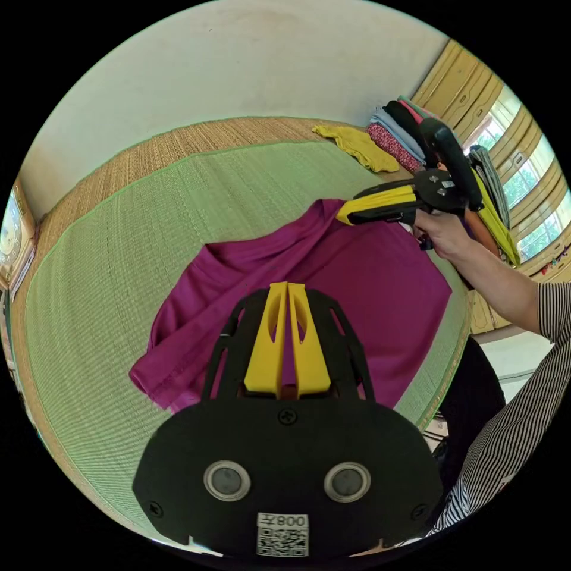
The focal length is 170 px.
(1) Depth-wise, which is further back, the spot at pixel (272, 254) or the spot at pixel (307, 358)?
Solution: the spot at pixel (272, 254)
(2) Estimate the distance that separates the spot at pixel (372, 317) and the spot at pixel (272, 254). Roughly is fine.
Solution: ~7 inches
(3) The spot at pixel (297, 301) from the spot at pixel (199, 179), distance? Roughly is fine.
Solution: ~14 inches
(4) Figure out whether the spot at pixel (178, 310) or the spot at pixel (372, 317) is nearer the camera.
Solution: the spot at pixel (178, 310)
